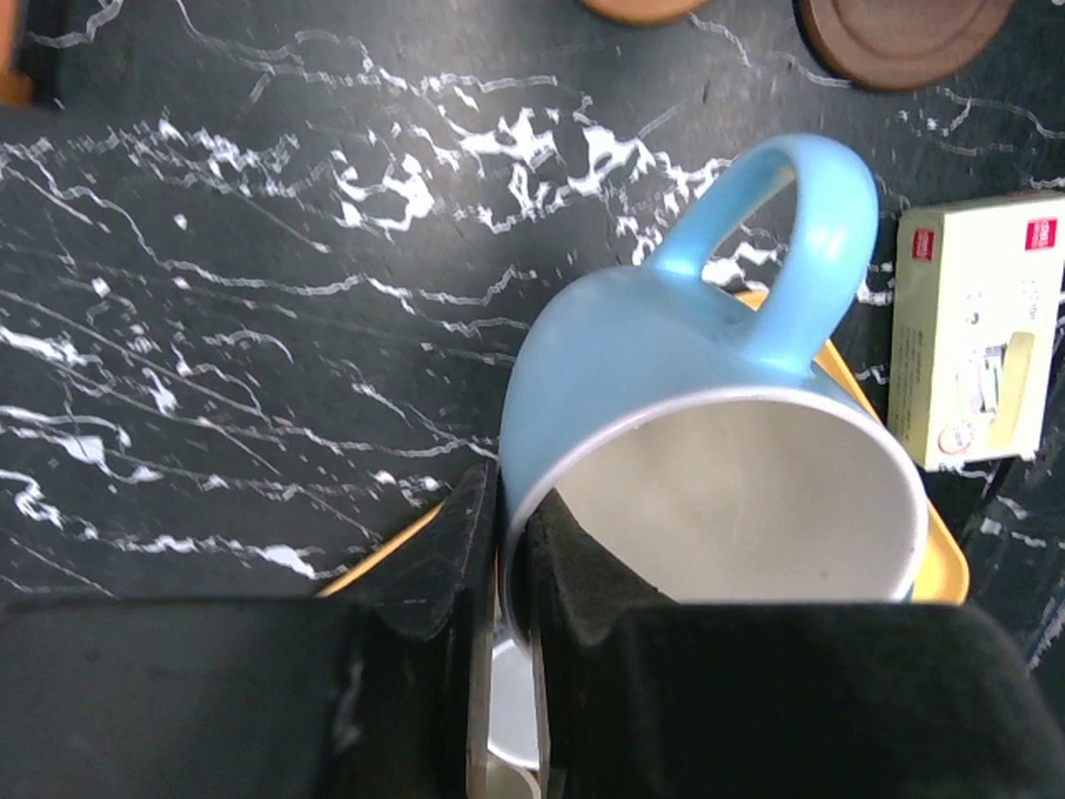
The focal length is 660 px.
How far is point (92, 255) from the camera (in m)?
0.285
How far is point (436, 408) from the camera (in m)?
0.312
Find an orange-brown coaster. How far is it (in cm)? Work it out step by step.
Position in the image: (896, 45)
Edge pixels: (814, 44), (987, 44)
Span in pixels = 987 - 814 = 173 px
True span ≈ 7.2 cm
Distance from the camera = focal length · true span / span in pixels = 660 · 7.2 / 173 = 27.5 cm
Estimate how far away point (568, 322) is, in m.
0.149
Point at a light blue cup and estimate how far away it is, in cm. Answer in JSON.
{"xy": [674, 408], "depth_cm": 10.5}
